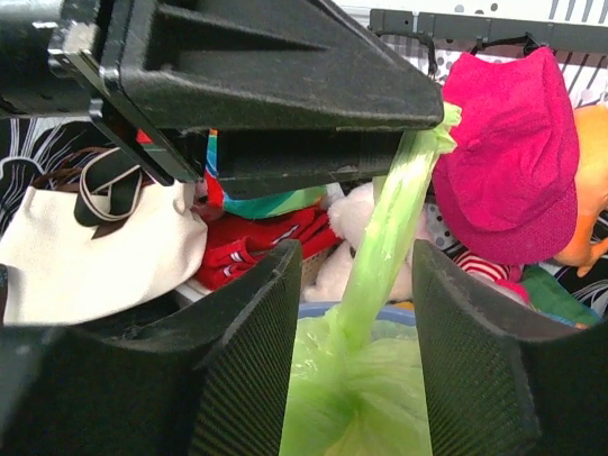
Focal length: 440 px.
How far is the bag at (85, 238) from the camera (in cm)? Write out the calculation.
Real size ≈ 25.7 cm
Edge pixels: (1, 263), (190, 207)
Size in pixels = √((190 − 1)² + (263 − 207)²) = 197 px
Depth = focal length × real size ÷ size in pixels = 440 × 25.7 ÷ 197 = 57.4 cm
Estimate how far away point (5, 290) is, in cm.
52.3
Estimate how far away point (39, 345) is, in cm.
3.3
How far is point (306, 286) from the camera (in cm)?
65.4
